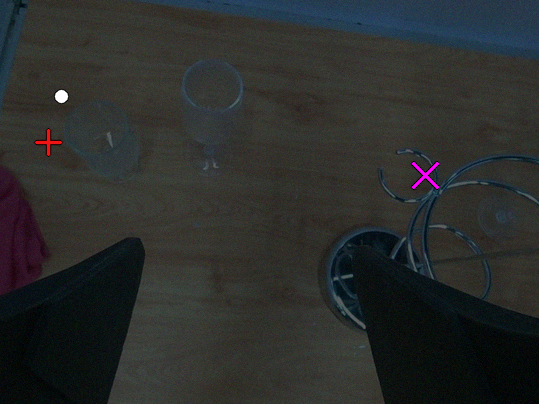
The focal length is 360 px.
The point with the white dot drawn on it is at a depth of 50.1 centimeters.
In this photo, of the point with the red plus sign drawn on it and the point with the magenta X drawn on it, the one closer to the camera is the point with the red plus sign drawn on it.
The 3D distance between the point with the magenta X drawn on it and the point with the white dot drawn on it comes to 55.0 centimeters.
